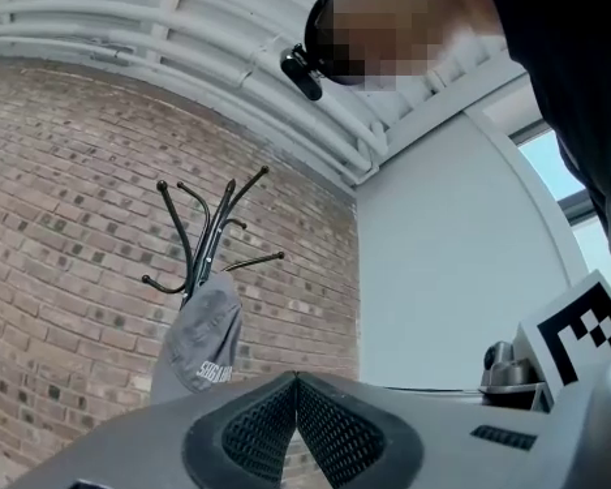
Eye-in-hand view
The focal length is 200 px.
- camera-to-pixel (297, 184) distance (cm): 129
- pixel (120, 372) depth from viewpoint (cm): 37
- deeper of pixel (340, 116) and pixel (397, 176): pixel (397, 176)
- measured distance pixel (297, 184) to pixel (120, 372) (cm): 130
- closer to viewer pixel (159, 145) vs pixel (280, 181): pixel (159, 145)
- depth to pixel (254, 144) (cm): 120
